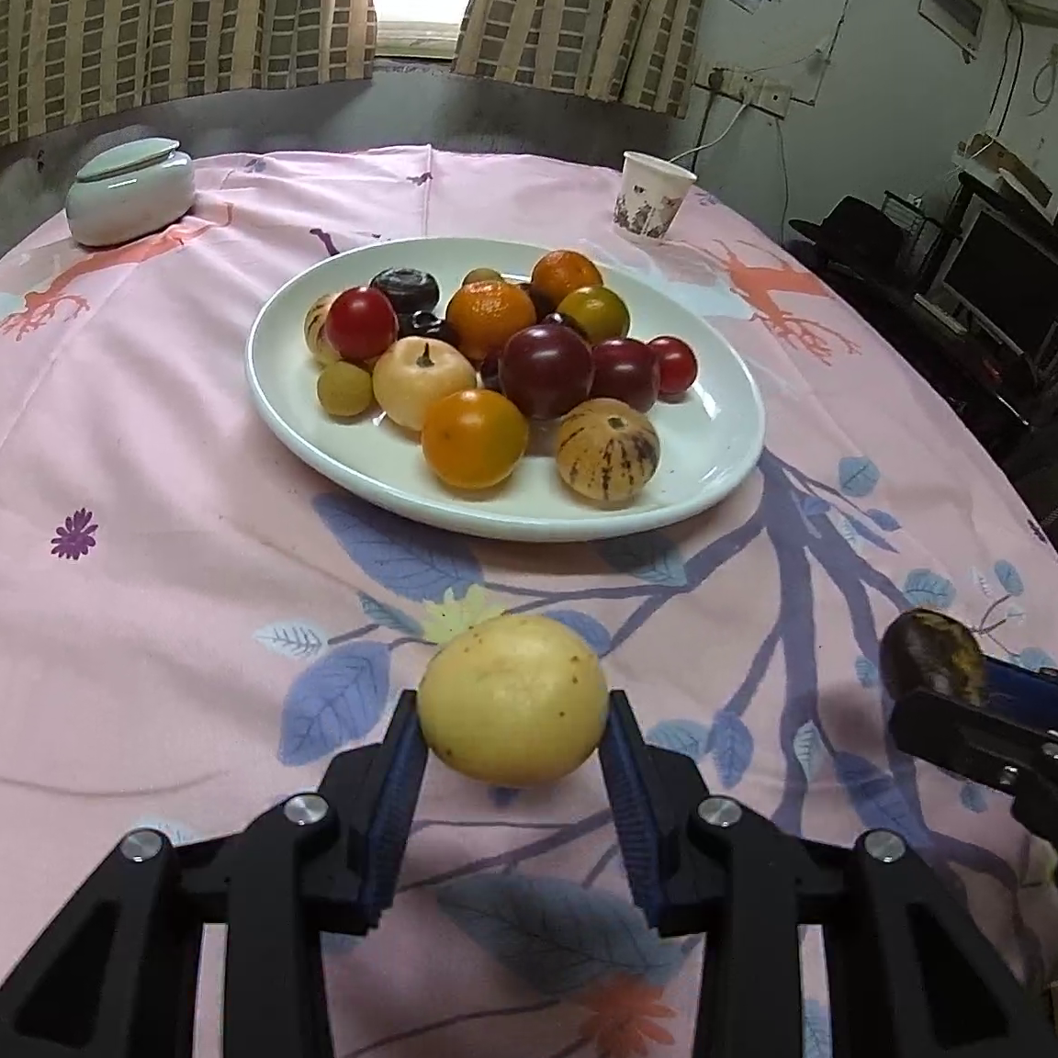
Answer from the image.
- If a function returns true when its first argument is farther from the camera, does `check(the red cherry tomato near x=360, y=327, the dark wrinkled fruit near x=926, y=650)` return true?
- yes
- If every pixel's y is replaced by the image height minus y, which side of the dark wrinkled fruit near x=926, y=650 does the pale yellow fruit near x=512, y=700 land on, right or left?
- left
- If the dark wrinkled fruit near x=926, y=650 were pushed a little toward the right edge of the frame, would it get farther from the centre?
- yes
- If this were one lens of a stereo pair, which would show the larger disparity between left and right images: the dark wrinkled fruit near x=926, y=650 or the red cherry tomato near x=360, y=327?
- the dark wrinkled fruit
